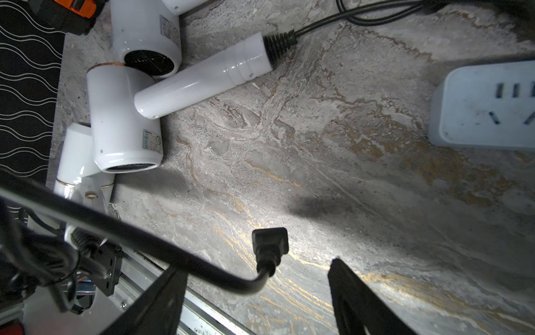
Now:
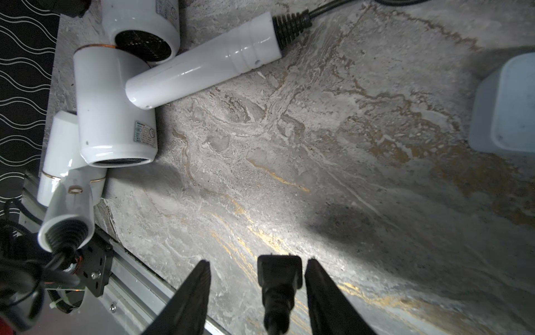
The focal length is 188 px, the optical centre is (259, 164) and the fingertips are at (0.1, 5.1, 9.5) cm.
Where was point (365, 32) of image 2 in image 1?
[343, 48]
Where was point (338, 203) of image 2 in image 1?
[325, 195]
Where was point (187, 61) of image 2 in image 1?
[190, 75]
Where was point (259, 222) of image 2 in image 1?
[257, 216]
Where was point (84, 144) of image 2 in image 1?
[99, 152]
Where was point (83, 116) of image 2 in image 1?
[97, 127]
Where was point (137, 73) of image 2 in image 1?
[144, 86]
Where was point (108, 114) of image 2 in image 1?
[119, 124]
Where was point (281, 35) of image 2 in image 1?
[271, 52]
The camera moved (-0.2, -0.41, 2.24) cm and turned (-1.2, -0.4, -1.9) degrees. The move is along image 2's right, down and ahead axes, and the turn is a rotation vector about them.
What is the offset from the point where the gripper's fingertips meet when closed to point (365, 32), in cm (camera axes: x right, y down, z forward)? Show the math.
In image 1: (343, 48)
Lens distortion: small, but non-square pixels can throw off triangulation
Depth by eye ≈ 14.7 cm
Right of the camera ≈ 8.4 cm
Down from the camera ≈ -9.6 cm
Offset = (right, down, depth) − fingertips = (8.4, -9.6, 14.7) − (0.1, 5.1, 9.5) = (8.3, -14.7, 5.2) cm
Between the fingers? no
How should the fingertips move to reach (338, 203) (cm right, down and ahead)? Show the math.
In image 1: (325, 195)
Lens distortion: small
With the camera's turn undone = (325, 195) rotated by (1.2, 0.4, 1.9) degrees = (325, 193)
Shift in x = 325 − 338 = -13 px
Pixels from centre = 325 − 259 = 66 px
Depth = (focal length × move right − pixels from centre × move ahead) / shift = (188 × (-0.2) − 66 × 2.24) / (-13) = (-37.6 − 147.84) / (-13) = -185.44 / (-13) = 14.3 cm
Right of the camera ≈ 6.0 cm
Down from the camera ≈ 2.8 cm
Offset = (right, down, depth) − fingertips = (6.0, 2.8, 14.3) − (0.1, 5.1, 9.5) = (5.9, -2.3, 4.8) cm
Between the fingers? no
